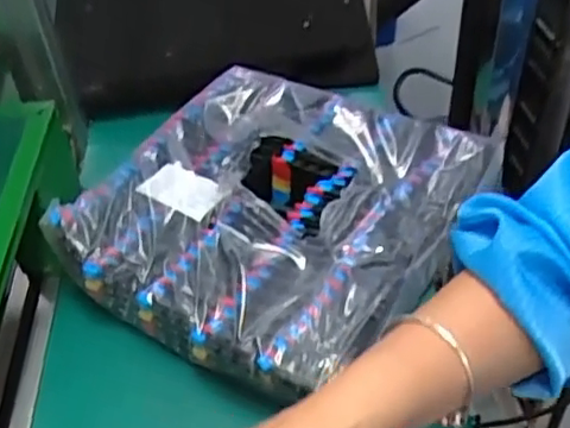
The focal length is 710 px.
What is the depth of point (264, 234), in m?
0.54
